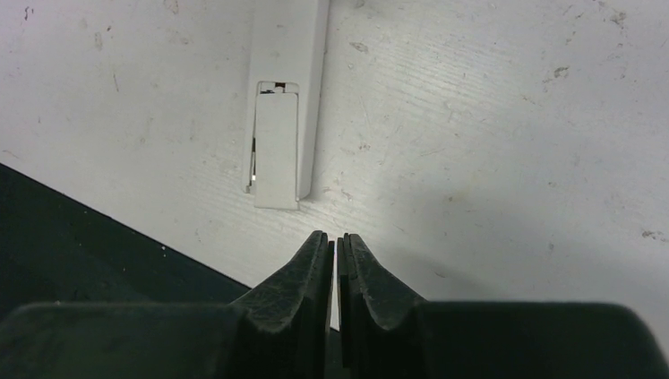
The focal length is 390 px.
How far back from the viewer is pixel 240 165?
23.8 centimetres

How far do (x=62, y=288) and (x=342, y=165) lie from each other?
22.6 centimetres

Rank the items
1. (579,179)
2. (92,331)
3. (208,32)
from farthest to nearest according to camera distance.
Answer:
(208,32) > (579,179) > (92,331)

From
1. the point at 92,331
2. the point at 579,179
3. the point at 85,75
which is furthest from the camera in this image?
the point at 85,75

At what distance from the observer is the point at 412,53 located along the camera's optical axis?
206mm

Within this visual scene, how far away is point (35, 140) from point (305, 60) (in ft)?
0.70

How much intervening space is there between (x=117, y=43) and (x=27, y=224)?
15.0cm

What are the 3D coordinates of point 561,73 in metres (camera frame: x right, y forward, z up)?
(0.112, 0.189, 0.058)

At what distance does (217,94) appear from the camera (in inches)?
9.34

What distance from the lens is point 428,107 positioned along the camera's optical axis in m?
0.21

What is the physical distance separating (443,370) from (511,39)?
202mm

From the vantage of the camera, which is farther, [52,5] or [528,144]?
[52,5]

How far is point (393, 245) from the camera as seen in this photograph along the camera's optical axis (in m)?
0.22

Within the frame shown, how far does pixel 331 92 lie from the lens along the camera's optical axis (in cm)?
21.9

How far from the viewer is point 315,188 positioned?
0.743ft

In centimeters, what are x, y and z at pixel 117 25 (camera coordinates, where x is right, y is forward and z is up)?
(-14.0, 25.1, 10.6)

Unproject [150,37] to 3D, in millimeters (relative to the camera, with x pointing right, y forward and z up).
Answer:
(-116, 246, 96)

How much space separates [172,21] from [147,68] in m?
0.03

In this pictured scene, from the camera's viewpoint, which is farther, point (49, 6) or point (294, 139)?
point (49, 6)

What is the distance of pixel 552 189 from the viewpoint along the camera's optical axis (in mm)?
194

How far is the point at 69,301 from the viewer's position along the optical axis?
279 mm

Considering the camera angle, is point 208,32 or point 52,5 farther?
point 52,5

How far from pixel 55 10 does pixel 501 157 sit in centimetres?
30.0
